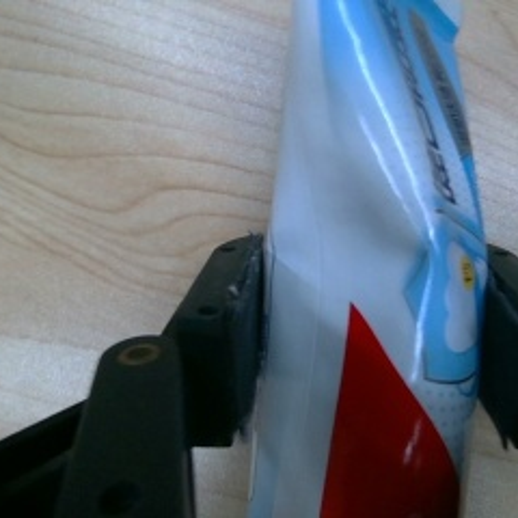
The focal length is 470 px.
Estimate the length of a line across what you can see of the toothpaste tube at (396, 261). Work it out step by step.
Real size ≈ 3.4 cm
Opposite edges: (269, 253), (484, 268)
Size in pixels = √((484 - 269)² + (268 - 253)²) = 216 px
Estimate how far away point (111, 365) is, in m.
0.063
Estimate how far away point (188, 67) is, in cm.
11.1
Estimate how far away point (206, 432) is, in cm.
7.3
